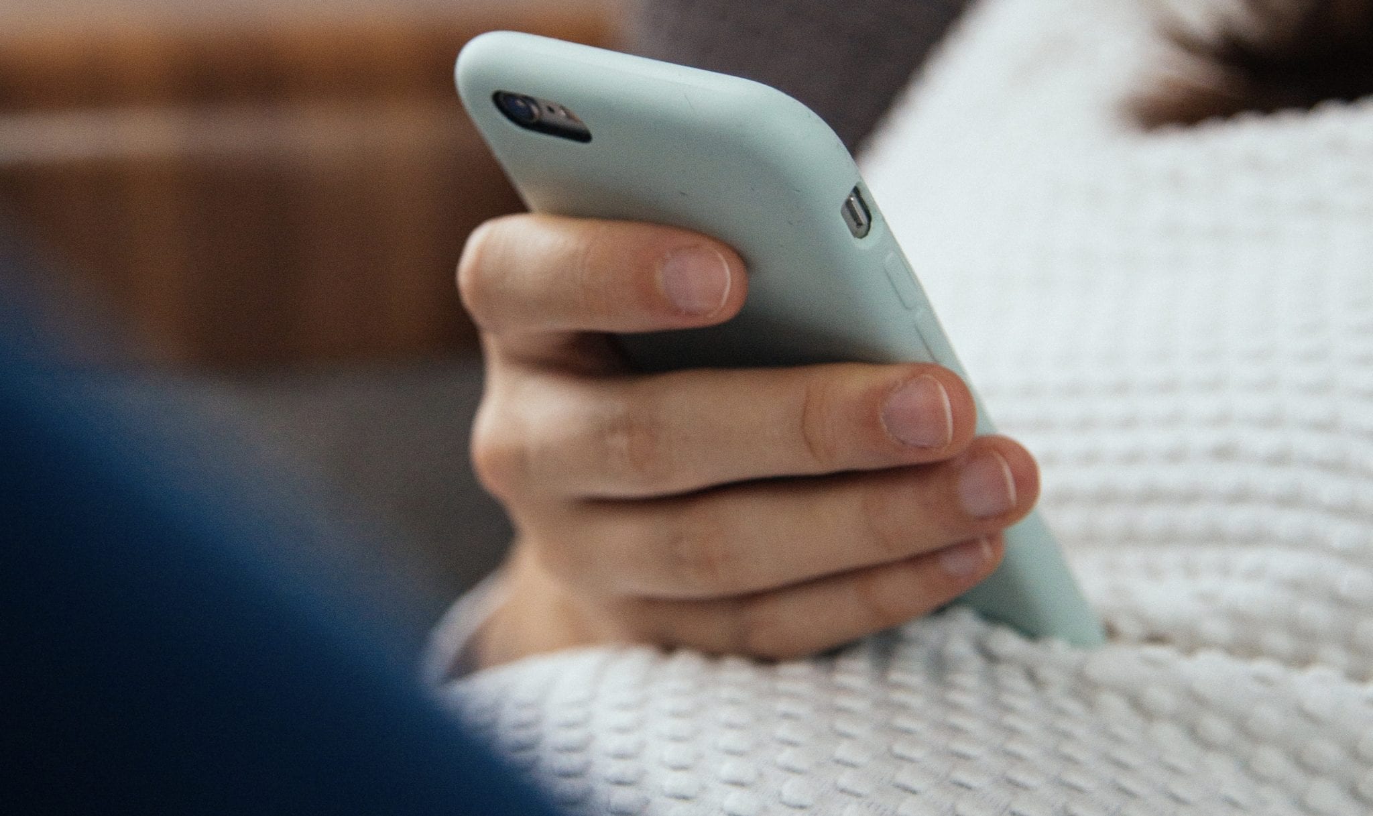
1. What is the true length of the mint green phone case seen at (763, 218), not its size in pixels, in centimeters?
Tip to tip, the mint green phone case seen at (763, 218) measures about 13.0 centimeters.
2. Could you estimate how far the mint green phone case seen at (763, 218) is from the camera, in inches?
The mint green phone case seen at (763, 218) has a depth from the camera of 8.3 inches.
